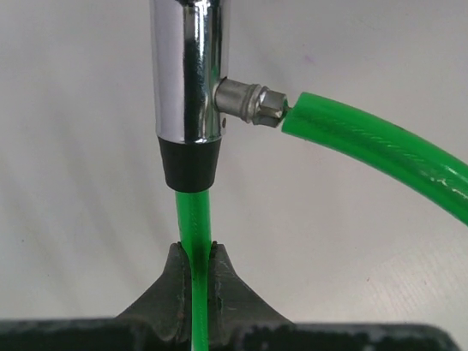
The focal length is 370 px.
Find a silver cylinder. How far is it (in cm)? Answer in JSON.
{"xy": [189, 21], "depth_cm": 8.7}
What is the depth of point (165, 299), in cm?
8.9
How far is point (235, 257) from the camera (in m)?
0.29
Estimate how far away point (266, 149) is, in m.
0.29
